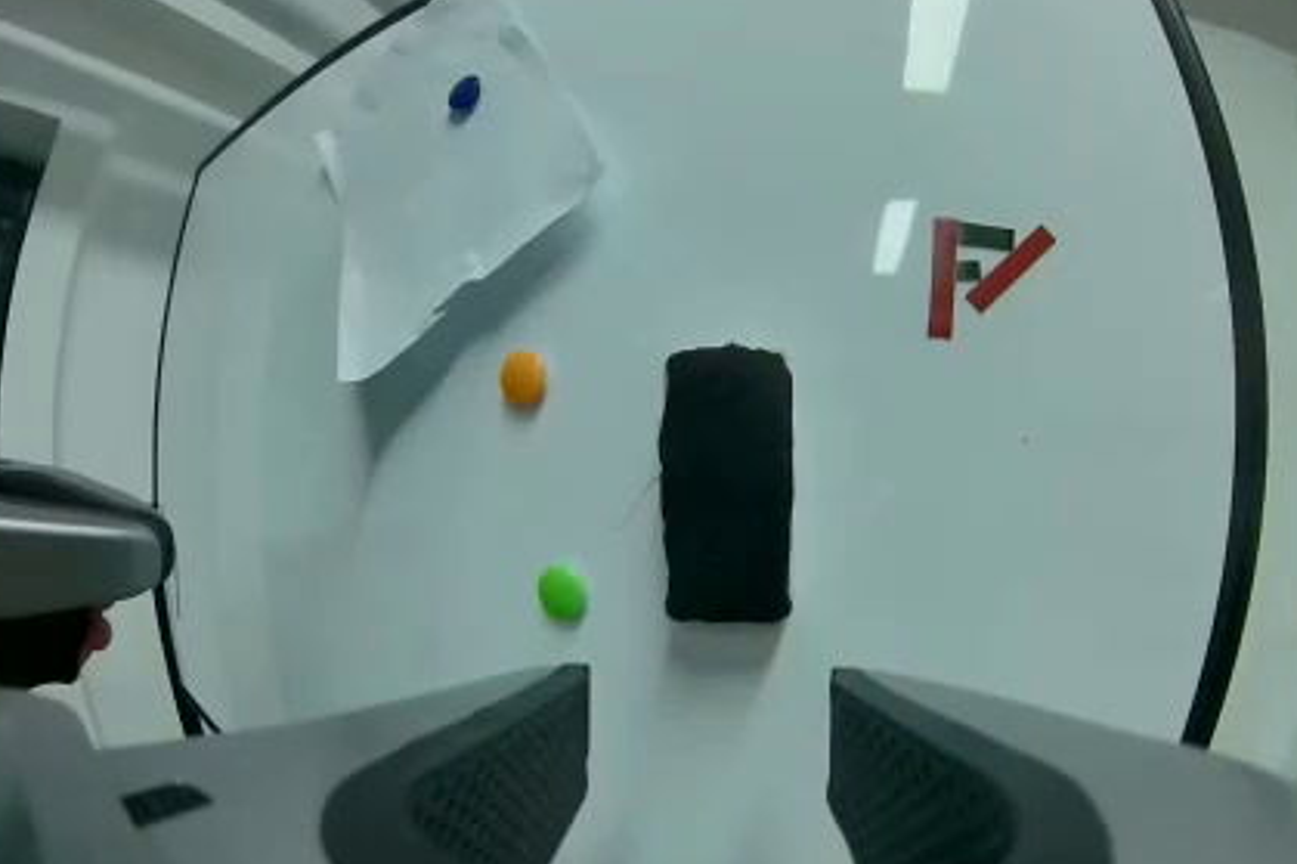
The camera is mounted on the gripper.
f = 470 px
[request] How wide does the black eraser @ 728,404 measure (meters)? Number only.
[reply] 0.055
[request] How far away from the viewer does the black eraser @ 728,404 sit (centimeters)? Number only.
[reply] 18.6
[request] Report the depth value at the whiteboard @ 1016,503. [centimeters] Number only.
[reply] 18.0
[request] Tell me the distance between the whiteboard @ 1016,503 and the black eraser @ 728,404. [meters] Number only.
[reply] 0.133
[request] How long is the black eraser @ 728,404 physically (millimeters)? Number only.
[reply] 112
